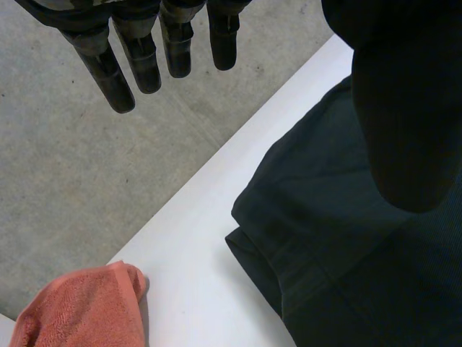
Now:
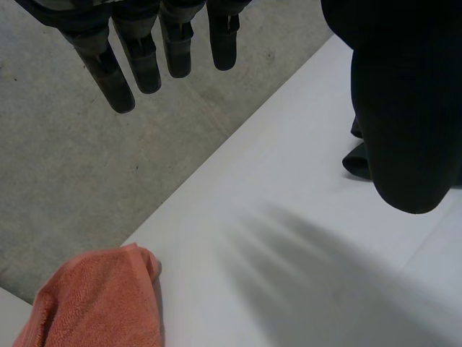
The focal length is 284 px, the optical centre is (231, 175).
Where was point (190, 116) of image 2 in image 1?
[180, 129]
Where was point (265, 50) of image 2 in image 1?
[254, 62]
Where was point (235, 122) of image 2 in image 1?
[225, 134]
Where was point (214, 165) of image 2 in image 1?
[204, 177]
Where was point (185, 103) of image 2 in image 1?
[174, 115]
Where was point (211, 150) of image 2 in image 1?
[202, 161]
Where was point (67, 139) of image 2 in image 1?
[56, 154]
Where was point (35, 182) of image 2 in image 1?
[22, 197]
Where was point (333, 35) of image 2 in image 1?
[320, 47]
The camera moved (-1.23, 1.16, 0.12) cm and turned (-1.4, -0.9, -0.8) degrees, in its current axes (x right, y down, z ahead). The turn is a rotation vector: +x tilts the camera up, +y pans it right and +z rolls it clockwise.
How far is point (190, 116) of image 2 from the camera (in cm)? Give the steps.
Match in image 1: (180, 129)
Lens distortion: small
Without the rotation = (180, 129) rotated by (1.4, 0.9, 0.8) degrees = (185, 121)
Shift in x = 185 - 190 = -5 px, too small to triangulate
Estimated depth ≈ 66.2 cm
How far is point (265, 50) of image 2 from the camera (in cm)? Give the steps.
Match in image 1: (254, 62)
Lens distortion: small
Without the rotation = (254, 62) rotated by (1.4, 0.9, 0.8) degrees = (260, 54)
Shift in x = 260 - 265 = -5 px, too small to triangulate
Estimated depth ≈ 70.1 cm
